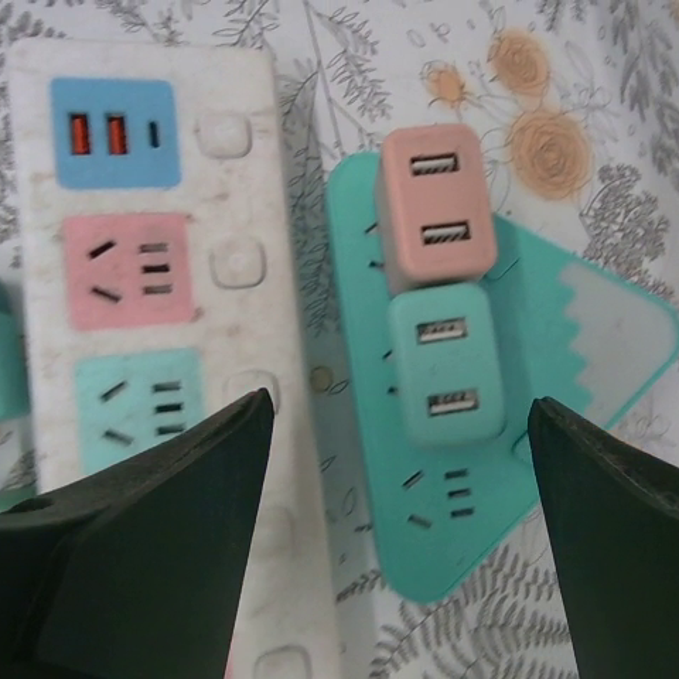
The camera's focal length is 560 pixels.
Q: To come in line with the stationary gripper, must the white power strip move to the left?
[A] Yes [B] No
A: B
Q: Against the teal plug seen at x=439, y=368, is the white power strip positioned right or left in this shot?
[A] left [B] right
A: A
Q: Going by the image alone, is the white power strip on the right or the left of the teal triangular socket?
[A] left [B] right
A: A
